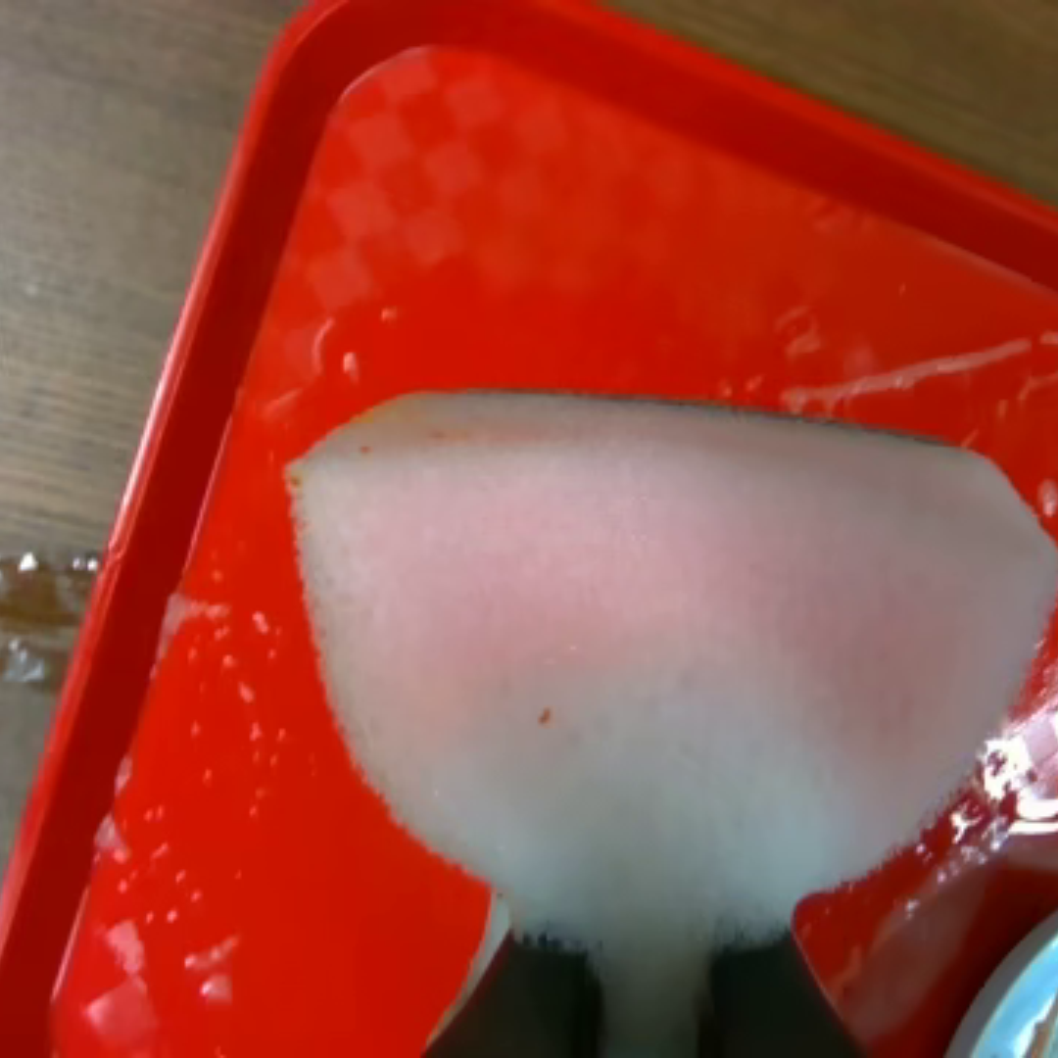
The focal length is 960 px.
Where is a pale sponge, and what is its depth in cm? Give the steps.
Position in the image: (677, 612)
Edges: (474, 395), (886, 854)
Apparent span = √((886 - 474)² + (854 - 395)²) = 617 px
True span ≈ 5.3 cm
Depth = focal length × true span / apparent span = 960 × 5.3 / 617 = 8.2 cm
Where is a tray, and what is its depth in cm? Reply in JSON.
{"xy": [542, 207], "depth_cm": 23.8}
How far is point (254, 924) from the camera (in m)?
0.222
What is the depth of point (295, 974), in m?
0.225
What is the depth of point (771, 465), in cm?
8.1
